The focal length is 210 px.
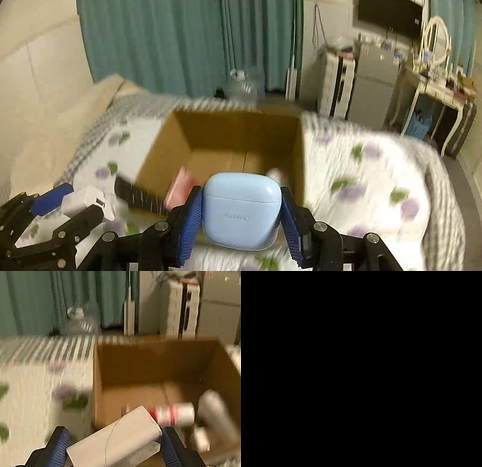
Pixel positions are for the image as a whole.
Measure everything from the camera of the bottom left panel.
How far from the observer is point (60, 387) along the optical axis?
381 millimetres

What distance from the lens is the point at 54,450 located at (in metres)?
0.09

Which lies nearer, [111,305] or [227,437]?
[227,437]

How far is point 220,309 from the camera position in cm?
158.6

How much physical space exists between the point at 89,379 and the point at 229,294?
1.62 metres

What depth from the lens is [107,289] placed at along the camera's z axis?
2036 mm

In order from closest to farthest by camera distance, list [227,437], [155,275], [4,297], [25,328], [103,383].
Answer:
[227,437]
[103,383]
[4,297]
[25,328]
[155,275]

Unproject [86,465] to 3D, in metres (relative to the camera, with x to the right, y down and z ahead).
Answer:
(-0.019, 0.054, 0.105)

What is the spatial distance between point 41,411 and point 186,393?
0.27m

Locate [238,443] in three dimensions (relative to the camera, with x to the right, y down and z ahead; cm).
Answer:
(14.5, 8.9, 21.3)

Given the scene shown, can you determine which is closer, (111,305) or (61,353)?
(61,353)

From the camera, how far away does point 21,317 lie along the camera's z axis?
58.70 inches

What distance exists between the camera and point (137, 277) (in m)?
1.92

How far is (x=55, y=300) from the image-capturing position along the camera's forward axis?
6.805 feet

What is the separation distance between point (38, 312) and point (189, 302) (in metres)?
1.34

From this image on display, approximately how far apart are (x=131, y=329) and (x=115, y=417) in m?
1.94

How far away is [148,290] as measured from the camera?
1.97 m
